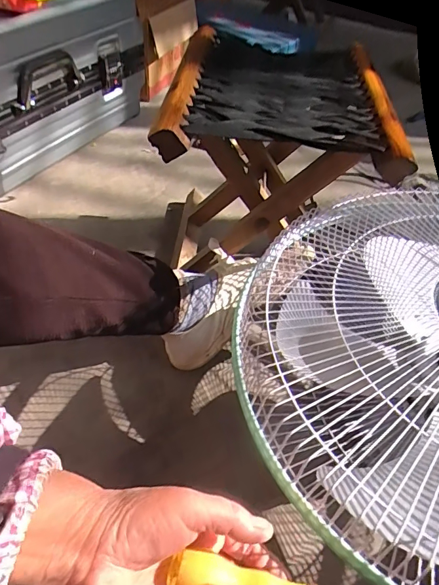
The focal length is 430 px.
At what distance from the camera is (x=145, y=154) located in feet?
3.355

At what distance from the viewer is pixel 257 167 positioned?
2.209 feet

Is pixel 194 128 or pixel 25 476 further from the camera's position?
pixel 194 128

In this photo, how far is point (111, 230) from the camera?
799mm

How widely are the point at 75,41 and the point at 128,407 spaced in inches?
28.53

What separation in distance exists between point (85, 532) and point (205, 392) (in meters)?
0.334

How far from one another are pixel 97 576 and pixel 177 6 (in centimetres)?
134.5

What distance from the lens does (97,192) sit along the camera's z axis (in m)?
0.873

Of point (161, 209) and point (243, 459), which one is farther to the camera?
point (161, 209)

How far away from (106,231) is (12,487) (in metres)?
0.604

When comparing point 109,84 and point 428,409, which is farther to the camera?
point 109,84

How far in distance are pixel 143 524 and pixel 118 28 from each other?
3.260 ft

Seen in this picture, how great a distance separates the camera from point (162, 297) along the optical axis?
0.516 metres

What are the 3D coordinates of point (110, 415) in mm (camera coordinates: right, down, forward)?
(-140, 158, 546)

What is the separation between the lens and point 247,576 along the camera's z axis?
0.265 m

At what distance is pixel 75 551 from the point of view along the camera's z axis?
24.5 cm

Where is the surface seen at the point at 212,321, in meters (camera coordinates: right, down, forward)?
(-0.009, 0.039, 0.572)

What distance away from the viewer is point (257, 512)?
19.09 inches

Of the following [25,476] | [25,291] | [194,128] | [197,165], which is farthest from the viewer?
[197,165]

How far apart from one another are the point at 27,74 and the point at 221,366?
2.042 feet

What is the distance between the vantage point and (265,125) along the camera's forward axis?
0.442 meters

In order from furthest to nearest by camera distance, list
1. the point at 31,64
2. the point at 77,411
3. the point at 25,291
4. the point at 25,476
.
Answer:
the point at 31,64 > the point at 77,411 > the point at 25,291 > the point at 25,476

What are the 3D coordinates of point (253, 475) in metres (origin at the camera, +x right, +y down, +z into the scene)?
(0.040, 0.217, 0.505)
